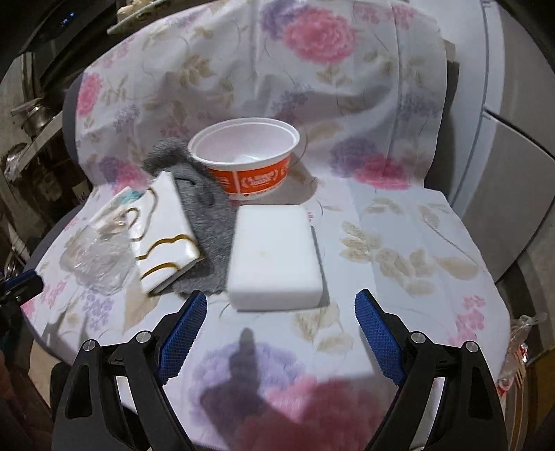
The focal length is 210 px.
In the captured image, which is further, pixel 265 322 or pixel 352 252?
pixel 352 252

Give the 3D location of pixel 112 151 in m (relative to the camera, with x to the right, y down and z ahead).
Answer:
(-0.347, -0.176, 0.315)

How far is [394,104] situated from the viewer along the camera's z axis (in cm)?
23.9

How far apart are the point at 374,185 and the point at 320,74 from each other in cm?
18.6

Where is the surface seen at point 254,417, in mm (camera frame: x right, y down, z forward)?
(-17, 121, 103)

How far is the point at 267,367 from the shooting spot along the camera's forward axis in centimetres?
13.1

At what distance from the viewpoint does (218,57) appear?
0.23 metres

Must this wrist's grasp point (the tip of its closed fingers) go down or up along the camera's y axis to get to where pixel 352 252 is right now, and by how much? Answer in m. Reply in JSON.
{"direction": "up", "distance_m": 0.020}

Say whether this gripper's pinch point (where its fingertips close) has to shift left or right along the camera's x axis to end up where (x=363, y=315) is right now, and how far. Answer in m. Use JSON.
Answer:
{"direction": "right", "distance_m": 0.043}

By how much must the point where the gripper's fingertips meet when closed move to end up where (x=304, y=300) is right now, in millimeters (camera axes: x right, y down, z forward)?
(17, 11, 25)

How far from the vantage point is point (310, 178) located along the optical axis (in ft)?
1.05

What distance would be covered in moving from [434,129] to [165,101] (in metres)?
0.44

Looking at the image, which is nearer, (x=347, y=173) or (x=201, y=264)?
(x=201, y=264)

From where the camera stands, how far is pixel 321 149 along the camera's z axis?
31.7 centimetres

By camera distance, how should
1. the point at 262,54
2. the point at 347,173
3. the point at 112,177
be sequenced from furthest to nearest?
the point at 112,177 > the point at 347,173 > the point at 262,54

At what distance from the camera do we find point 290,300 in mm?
153

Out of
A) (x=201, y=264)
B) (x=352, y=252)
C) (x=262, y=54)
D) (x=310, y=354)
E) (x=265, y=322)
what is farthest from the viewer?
(x=262, y=54)

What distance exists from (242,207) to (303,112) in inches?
7.35

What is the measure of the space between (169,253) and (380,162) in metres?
0.33

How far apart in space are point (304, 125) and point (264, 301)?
0.27 m

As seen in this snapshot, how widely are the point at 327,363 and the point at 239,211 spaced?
15.5 centimetres

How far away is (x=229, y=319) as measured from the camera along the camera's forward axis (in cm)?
15.9

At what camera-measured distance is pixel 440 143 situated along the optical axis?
0.37 meters

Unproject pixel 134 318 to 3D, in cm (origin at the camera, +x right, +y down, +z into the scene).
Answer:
(-13.5, 7.6, 15.4)

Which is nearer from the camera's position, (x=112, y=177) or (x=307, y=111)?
(x=307, y=111)

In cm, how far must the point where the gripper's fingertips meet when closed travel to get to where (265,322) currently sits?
4.3

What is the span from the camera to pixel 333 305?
163 millimetres
